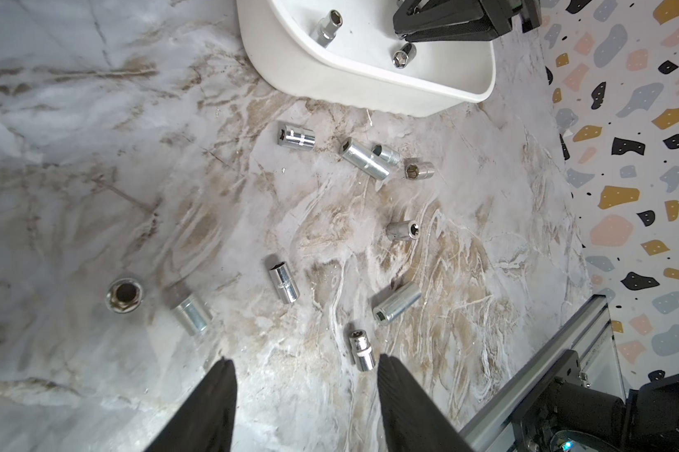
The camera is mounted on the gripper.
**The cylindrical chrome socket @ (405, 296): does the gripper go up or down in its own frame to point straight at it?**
down

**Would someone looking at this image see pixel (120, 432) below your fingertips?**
yes

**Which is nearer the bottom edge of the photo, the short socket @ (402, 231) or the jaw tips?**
the jaw tips

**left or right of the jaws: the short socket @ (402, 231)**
right

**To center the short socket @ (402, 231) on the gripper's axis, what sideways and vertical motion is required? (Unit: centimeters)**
right 8.2 cm / down 3.5 cm

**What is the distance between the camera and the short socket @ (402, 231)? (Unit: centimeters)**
24.5 cm

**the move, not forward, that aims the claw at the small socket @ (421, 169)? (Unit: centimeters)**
right 11.1 cm / up 0.1 cm

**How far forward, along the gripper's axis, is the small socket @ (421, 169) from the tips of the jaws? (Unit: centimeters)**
20.1 cm

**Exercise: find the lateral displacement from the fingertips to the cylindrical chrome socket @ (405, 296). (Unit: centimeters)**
right 8.4 cm

